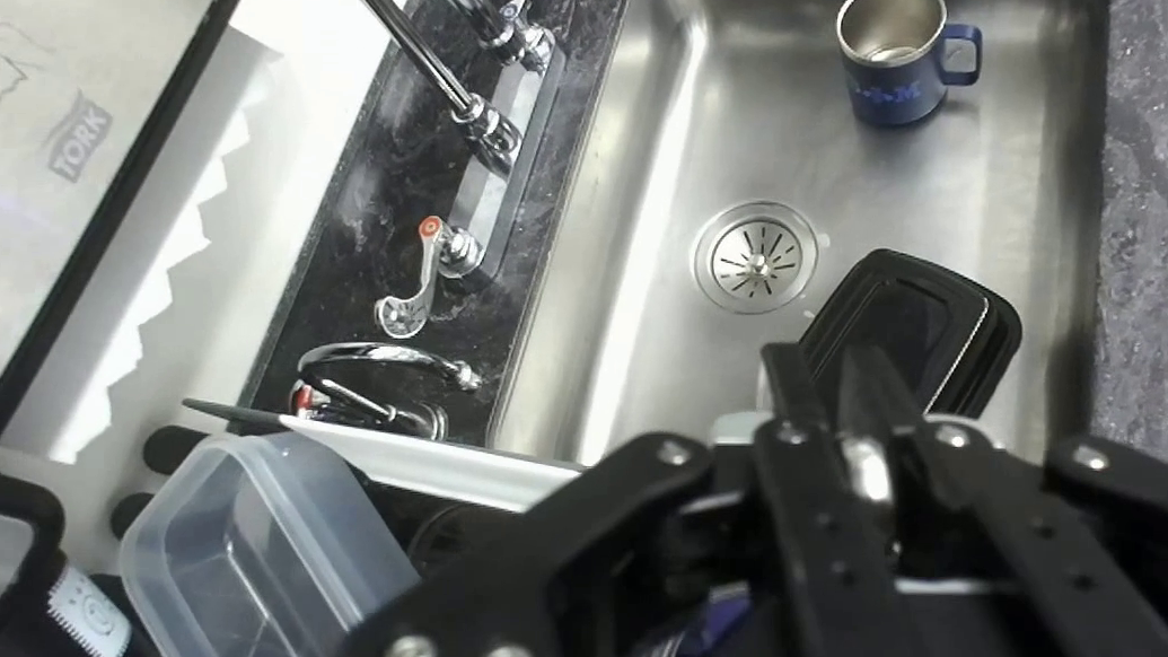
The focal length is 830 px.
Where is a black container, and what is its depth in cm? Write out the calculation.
Position in the image: (919, 321)
Opposite edges: (824, 304), (992, 393)
Size in pixels = √((992 - 824)² + (393 - 304)²) = 190 px
Actual size ≈ 15.3 cm
Depth = focal length · actual size / size in pixels = 830 · 15.3 / 190 = 66.8 cm
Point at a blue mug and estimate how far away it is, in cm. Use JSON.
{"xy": [896, 82], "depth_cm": 73.3}
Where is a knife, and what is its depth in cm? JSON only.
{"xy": [869, 470], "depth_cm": 12.9}
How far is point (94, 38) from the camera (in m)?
0.257
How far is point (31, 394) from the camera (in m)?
0.300
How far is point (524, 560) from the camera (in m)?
0.096
